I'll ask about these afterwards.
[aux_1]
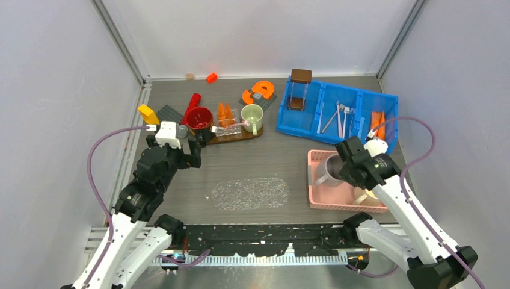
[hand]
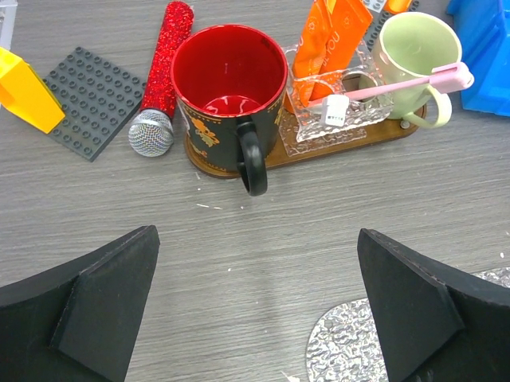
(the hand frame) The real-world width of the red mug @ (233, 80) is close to 9.1cm.
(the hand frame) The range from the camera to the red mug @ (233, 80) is 38.5cm.
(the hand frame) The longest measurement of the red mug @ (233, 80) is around 15.6cm.
